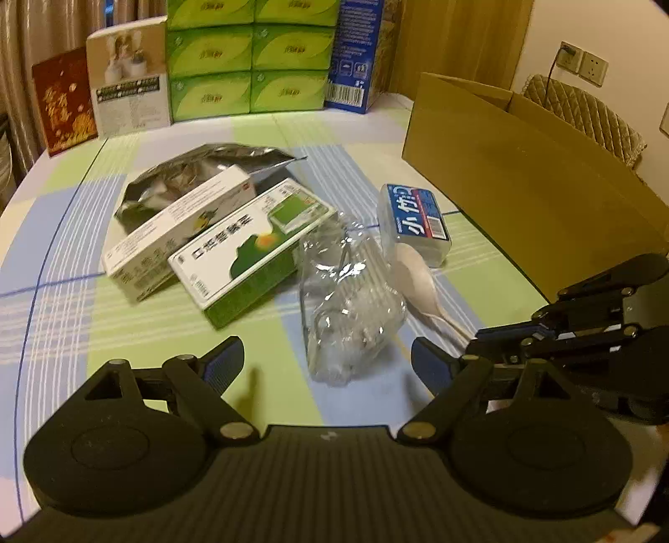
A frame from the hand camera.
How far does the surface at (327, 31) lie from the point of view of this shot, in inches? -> 15.8 in
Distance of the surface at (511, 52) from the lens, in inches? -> 27.2 in
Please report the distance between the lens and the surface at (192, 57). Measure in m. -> 0.361 m
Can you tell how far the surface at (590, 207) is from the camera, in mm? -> 185 mm
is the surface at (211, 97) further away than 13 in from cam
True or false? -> True
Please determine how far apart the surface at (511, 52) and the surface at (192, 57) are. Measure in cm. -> 93.1 cm
